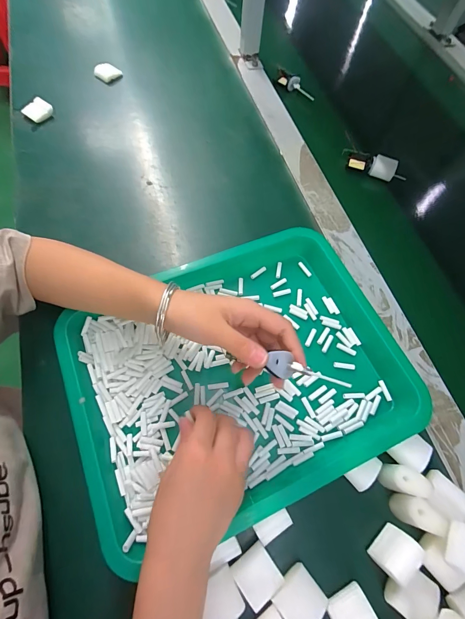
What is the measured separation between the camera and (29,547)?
0.233 m

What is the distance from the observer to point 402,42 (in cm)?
72.1

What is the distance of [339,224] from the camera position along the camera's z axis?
17.03 inches

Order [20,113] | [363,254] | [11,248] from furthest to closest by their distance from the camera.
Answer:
[20,113]
[363,254]
[11,248]

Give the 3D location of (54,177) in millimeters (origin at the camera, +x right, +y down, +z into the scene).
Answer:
(-255, -189, 433)

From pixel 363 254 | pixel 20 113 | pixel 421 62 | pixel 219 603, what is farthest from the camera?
pixel 421 62

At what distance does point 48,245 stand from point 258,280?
9.22 inches

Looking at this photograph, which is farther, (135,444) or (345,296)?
(345,296)

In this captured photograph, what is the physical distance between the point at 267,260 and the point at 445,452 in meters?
0.281

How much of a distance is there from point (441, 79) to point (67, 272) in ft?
3.051

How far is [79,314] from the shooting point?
1.060 feet

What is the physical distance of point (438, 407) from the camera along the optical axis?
1.091 ft

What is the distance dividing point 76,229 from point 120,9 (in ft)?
1.930

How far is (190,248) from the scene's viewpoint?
0.401 meters

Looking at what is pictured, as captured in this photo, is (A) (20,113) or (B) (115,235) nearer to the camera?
(B) (115,235)

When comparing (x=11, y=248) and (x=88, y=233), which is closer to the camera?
(x=11, y=248)

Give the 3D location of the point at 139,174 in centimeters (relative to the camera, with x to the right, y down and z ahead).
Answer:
(-13.5, -19.7, 44.1)

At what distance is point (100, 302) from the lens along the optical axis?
11.57 inches

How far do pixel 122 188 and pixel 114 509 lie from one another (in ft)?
1.275

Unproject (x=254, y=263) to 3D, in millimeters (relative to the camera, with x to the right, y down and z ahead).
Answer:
(27, -57, 375)

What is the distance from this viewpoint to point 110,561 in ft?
0.800

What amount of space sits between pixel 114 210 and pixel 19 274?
16.3cm

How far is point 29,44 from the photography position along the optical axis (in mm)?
546
